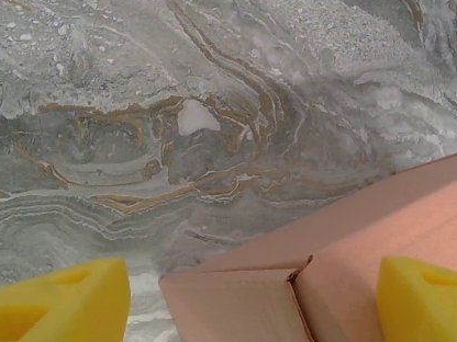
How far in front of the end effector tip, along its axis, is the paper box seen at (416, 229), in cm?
Roughly 1.9 cm.
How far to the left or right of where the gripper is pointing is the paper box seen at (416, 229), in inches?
1.7 in right.
